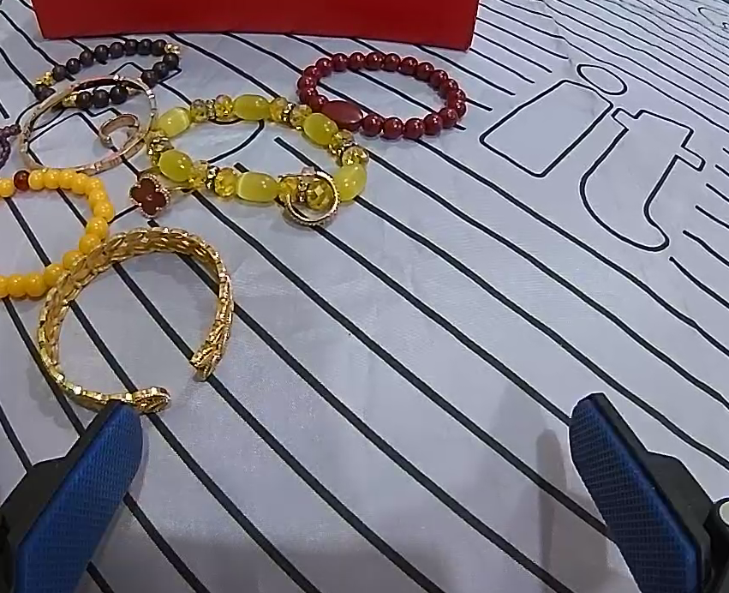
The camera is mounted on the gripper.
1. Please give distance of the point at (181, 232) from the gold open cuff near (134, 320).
31 millimeters
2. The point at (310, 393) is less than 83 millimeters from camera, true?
No
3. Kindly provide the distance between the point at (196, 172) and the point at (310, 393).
87 millimeters
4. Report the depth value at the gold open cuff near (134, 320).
143 millimeters
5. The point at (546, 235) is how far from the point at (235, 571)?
135 millimeters
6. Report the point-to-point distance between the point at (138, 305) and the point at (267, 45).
147 millimeters
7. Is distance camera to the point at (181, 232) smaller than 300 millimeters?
Yes
